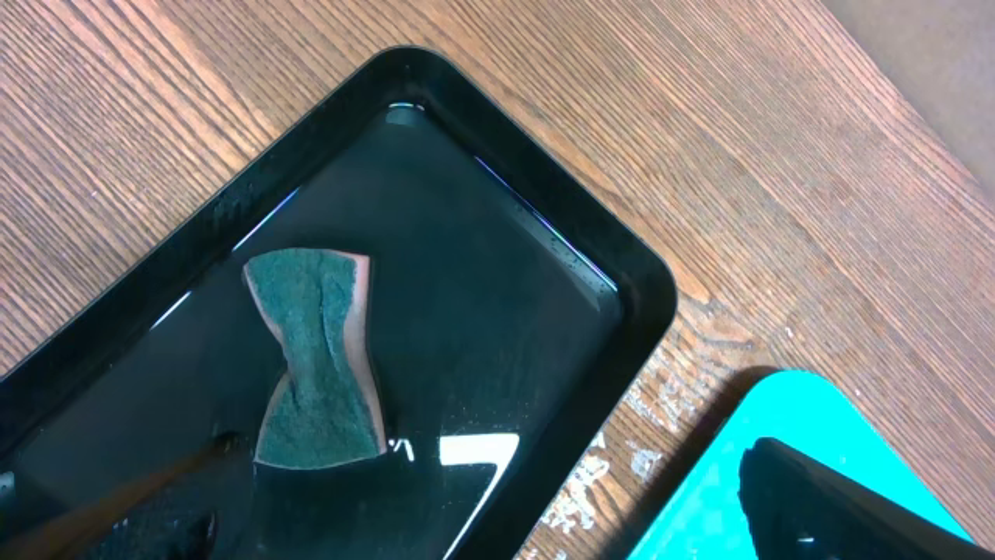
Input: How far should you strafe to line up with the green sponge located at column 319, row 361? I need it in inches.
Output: left 2.8
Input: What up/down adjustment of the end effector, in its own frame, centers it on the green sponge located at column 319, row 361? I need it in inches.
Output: down 1.8
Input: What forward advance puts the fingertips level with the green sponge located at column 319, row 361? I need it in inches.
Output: 3.8
